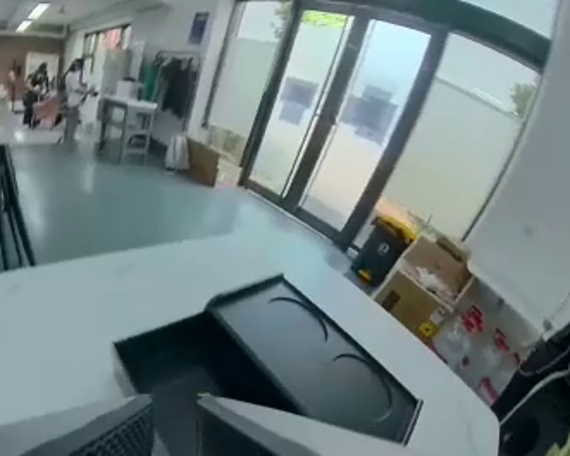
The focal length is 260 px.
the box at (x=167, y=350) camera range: 24.5 cm.
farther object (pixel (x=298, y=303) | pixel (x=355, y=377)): Pixel (x=298, y=303).
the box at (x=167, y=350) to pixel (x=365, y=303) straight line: 45.8 cm.
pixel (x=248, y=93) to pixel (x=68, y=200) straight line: 262.4 cm.
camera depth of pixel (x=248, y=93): 335.2 cm.
